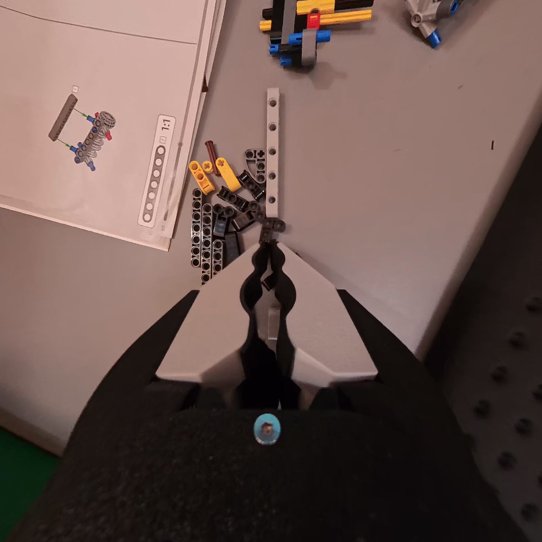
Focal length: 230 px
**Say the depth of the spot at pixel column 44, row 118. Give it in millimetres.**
Its depth is about 170 millimetres.

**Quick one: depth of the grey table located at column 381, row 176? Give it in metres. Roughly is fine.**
Looks like 0.15 metres.

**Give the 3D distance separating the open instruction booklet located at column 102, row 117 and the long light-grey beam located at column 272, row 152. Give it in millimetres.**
Somewhere around 128 millimetres.

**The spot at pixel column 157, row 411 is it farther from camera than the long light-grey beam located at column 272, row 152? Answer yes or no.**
no

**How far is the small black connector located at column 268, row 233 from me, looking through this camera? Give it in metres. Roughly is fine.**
It's roughly 0.16 metres from the lens.

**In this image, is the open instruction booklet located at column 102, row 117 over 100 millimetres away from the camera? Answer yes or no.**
yes

